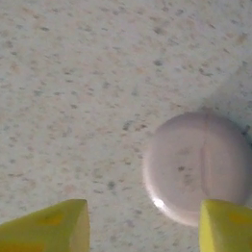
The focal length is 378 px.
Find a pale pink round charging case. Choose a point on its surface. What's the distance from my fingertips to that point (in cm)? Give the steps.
Where the fingertips would meet: pixel (143, 217), depth ≈ 9.3 cm
Pale pink round charging case: pixel (200, 167), depth ≈ 15.7 cm
Ahead = object depth − fingertip depth = 15.7 − 9.3 = 6.4 cm
Right of the fingertips ≈ 2.5 cm
Down from the fingertips ≈ 0.3 cm
Total distance = √(ahead² + right² + down²) = √(6.4² + 2.5² + 0.3²) = 6.9 cm
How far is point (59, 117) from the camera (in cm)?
21.5
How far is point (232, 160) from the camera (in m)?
0.155
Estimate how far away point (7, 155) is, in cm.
22.6
